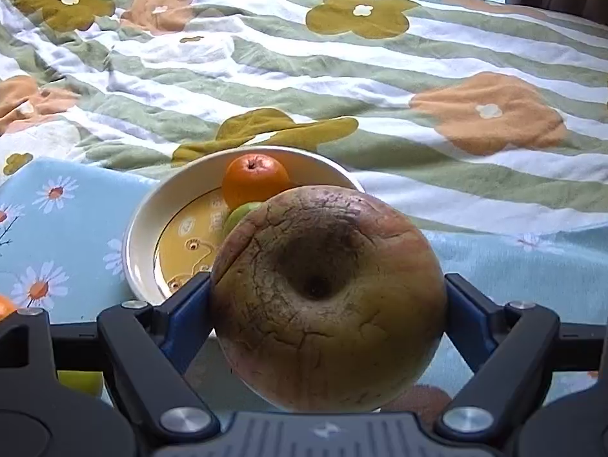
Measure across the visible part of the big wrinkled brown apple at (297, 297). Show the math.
True span ≈ 5.9 cm
Edges: (211, 295), (445, 302)
Span in the image = √((445 − 211)² + (302 − 295)²) = 234 px
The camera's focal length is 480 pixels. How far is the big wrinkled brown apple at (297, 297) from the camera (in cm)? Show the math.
Depth = focal length × true span ÷ span in the image = 480 × 5.9 ÷ 234 = 12.1 cm
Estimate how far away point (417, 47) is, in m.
1.028
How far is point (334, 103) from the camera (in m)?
0.887
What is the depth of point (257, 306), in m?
0.111
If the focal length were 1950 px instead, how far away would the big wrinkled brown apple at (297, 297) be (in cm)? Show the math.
Depth = focal length × true span ÷ span in the image = 1950 × 5.9 ÷ 234 = 49.2 cm
